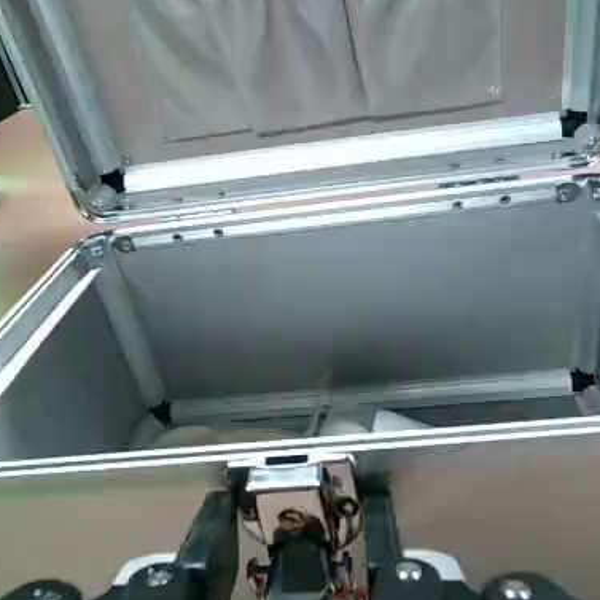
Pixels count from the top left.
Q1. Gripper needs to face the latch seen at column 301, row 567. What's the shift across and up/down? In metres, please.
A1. 0.001 to the right / 0.006 down

